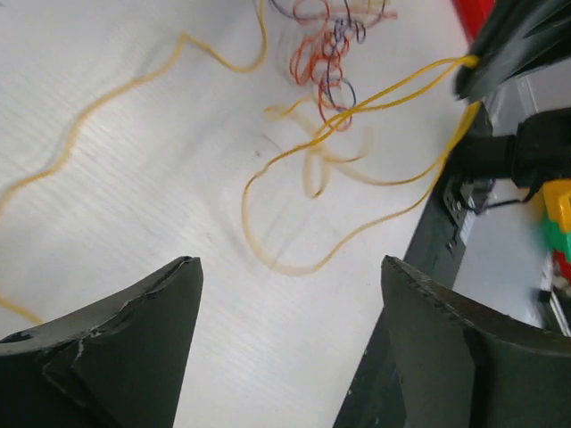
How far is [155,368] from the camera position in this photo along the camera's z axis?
0.102 meters

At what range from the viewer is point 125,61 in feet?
0.790

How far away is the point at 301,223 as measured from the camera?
34.3cm

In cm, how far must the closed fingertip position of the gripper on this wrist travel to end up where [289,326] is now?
20.3

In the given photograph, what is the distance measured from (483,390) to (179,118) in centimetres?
24.5

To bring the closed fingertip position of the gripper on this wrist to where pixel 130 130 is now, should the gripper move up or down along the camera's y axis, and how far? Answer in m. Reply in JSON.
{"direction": "up", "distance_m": 0.072}

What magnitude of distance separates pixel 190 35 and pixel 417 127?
1.001 feet

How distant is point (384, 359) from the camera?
43.2 centimetres

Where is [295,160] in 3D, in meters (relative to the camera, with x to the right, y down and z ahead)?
(0.009, -0.046, 0.337)

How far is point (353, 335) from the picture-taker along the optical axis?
395mm

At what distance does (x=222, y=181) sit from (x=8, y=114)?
13.3 cm

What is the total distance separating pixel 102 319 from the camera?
0.084 m

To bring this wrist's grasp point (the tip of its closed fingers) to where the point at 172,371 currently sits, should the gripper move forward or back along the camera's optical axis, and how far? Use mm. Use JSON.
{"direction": "back", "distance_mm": 33}

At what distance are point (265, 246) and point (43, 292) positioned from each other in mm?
156

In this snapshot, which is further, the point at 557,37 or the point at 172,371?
the point at 557,37

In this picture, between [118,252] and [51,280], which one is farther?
[118,252]

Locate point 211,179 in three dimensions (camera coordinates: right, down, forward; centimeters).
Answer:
(-5.4, -2.5, 28.2)

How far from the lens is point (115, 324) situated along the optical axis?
3.25 inches

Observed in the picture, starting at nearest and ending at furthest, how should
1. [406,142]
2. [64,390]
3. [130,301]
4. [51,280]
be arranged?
1. [64,390]
2. [130,301]
3. [51,280]
4. [406,142]

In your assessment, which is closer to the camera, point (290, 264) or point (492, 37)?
point (492, 37)

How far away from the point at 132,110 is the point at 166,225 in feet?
0.250

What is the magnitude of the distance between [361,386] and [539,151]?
0.354 metres

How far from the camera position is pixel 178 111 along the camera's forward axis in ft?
0.870

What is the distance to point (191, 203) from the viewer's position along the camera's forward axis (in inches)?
10.73

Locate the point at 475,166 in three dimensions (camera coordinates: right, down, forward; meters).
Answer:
(0.264, -0.066, 0.530)

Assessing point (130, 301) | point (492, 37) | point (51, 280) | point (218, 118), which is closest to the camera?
point (130, 301)

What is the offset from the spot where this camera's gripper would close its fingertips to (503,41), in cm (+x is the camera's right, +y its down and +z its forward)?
(10.2, -10.2, 3.1)
